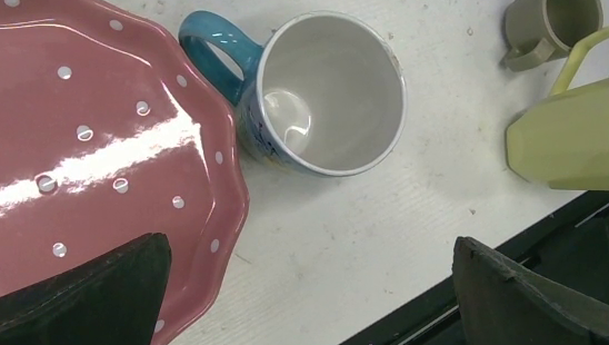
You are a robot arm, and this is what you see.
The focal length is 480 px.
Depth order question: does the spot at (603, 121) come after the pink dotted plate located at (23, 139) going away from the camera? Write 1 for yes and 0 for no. 1
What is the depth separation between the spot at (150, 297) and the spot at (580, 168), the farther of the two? 196 mm.
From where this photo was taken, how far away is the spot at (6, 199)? 236 mm.
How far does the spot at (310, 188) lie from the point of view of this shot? 343 mm.
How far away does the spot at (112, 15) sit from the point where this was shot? 242 mm.
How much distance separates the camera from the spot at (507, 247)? 405 mm.
